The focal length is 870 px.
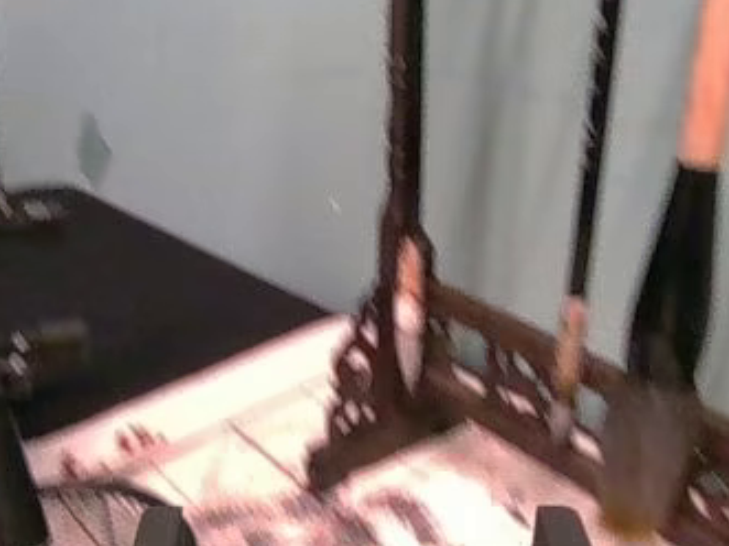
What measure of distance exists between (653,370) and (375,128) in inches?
11.80

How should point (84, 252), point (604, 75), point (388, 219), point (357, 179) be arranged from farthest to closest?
point (84, 252) → point (357, 179) → point (388, 219) → point (604, 75)

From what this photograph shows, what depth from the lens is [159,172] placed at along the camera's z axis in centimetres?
74.4

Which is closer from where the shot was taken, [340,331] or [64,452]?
[64,452]

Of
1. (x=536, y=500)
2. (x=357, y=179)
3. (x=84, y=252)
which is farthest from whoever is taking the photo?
(x=84, y=252)

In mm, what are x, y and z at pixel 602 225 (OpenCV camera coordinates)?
(121, -24, 449)

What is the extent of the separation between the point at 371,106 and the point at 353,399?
0.668ft

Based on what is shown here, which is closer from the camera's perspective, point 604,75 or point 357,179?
point 604,75

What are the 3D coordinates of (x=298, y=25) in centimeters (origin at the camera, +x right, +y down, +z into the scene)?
(-4.4, -16.4, 56.9)

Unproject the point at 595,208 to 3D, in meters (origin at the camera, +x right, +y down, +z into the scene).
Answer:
(0.080, -0.023, 0.307)

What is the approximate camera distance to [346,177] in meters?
0.578

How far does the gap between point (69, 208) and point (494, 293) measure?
46.6cm

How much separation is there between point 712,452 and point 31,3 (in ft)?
2.469

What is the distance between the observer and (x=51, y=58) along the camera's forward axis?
2.707 feet

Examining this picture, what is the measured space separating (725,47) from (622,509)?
161mm

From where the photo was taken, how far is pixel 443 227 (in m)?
0.527

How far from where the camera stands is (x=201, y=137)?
0.685m

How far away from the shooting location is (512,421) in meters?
0.383

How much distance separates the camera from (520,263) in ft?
1.620

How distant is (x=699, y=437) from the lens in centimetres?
30.2

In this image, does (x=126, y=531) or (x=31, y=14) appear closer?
(x=126, y=531)

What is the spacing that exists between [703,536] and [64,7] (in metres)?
0.696

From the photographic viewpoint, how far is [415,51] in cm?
34.6
